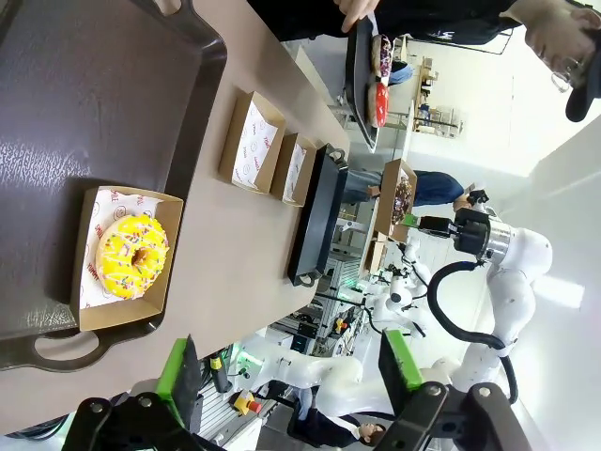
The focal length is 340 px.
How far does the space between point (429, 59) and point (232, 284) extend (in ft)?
17.104

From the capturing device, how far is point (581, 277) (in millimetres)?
2177

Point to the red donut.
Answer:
[379,101]

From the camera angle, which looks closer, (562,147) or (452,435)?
(452,435)

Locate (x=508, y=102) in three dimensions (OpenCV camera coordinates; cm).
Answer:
(301.7, -182.7, 402.4)

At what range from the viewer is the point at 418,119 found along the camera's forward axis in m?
4.619

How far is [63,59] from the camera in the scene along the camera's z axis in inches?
8.63

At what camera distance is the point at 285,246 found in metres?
0.818

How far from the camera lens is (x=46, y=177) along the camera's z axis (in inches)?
9.45

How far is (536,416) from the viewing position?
2.102 m

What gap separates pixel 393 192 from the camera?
1.878ft

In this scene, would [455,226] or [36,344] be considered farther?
[455,226]

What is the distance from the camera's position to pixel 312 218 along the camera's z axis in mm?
937

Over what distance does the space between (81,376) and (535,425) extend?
3241 millimetres

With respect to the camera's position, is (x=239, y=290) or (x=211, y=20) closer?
(x=211, y=20)

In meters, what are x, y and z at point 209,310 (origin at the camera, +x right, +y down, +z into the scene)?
(-0.156, 0.141, 0.566)

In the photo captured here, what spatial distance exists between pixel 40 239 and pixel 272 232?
0.522 metres

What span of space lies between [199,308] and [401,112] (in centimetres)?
457.9
